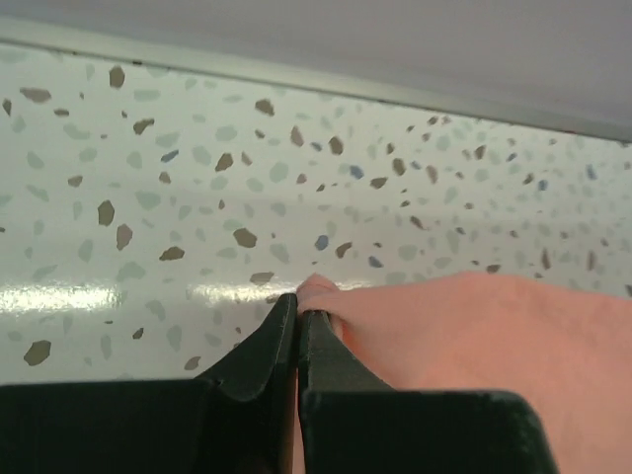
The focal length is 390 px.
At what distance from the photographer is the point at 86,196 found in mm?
304

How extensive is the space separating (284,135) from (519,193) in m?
0.283

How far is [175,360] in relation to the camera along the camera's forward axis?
0.305 meters

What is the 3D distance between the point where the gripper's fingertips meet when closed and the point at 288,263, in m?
0.201

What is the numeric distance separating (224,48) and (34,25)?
150 mm

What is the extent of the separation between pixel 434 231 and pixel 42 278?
13.73 inches

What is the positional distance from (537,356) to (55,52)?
49.7 centimetres

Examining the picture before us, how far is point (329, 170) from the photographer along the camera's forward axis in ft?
1.231

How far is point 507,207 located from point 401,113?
0.163 meters

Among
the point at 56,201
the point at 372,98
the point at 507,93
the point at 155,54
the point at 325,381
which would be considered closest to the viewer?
the point at 325,381

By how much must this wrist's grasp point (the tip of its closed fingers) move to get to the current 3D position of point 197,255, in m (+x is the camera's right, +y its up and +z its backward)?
(-0.097, 0.012, -0.176)

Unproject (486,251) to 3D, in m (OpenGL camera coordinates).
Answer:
(0.179, -0.012, -0.420)

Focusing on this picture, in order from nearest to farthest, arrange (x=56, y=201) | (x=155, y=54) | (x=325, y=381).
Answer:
(x=325, y=381), (x=56, y=201), (x=155, y=54)

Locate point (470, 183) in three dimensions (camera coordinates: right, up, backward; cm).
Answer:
(16.5, 6.4, -42.8)

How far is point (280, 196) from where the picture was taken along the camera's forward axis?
35.6 cm

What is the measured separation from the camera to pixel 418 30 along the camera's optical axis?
340mm

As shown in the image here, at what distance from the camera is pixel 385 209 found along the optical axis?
0.388m

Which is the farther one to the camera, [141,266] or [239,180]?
[239,180]

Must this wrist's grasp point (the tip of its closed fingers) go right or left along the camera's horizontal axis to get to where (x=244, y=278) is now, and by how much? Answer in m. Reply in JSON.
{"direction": "left", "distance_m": 0.059}

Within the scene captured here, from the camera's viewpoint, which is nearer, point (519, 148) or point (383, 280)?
point (383, 280)

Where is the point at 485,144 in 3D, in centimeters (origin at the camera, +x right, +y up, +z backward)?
(18.9, 11.1, -44.4)

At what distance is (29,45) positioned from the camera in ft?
1.014

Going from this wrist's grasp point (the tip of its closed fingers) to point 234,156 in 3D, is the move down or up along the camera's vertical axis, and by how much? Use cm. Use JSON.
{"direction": "up", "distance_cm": 10.0}

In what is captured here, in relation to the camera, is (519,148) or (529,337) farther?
(519,148)

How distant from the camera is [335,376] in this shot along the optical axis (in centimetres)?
7.5

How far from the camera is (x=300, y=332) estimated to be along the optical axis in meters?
0.107

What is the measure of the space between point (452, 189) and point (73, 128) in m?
0.363
